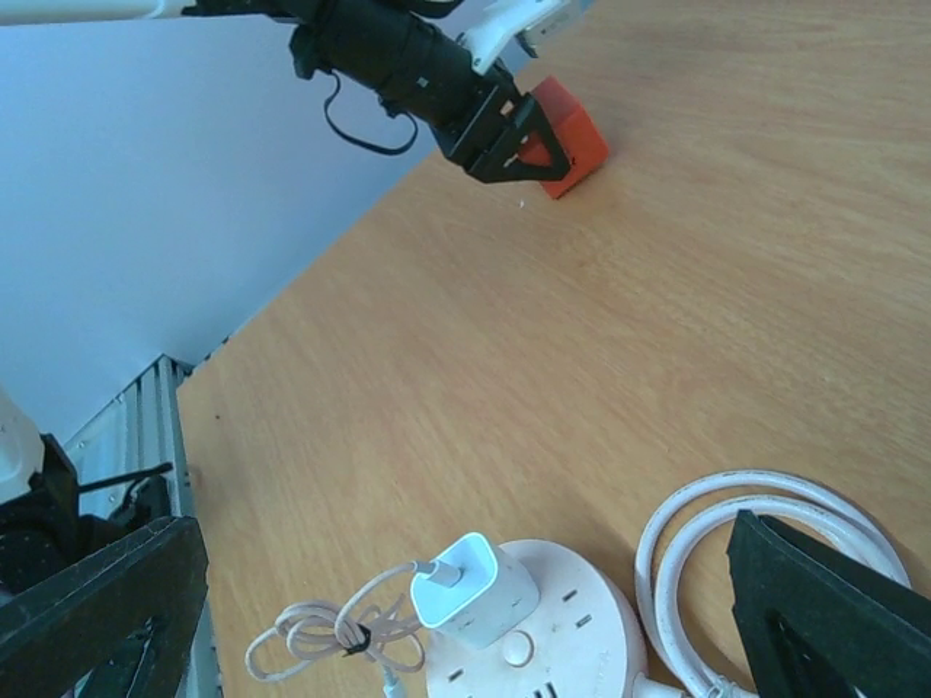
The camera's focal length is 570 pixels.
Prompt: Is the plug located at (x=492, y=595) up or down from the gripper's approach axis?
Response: Go down.

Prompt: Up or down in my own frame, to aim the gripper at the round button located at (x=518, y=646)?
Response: Go down.

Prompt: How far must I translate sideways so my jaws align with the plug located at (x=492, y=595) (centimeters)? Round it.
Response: My estimate is 1 cm to the right.

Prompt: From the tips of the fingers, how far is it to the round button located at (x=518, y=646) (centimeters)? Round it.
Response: Looks like 19 cm.

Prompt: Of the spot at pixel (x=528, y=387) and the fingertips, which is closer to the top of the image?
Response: The spot at pixel (x=528, y=387) is closer to the top edge than the fingertips.

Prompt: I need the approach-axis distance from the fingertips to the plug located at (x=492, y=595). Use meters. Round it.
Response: 0.10 m more.

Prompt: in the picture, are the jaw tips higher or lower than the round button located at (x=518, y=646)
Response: The jaw tips are higher in the picture.

